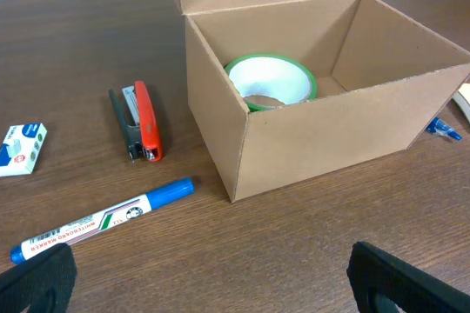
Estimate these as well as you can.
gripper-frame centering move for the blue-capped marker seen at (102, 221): left: 0.085 meters, then down: 0.065 meters
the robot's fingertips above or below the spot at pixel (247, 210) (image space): below
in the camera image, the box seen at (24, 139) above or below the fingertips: above
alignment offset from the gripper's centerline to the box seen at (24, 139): left: 0.175 meters, then down: 0.027 meters
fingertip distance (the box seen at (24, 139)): 0.244 meters
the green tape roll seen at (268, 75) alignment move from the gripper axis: right: 0.052 meters, then up: 0.022 meters
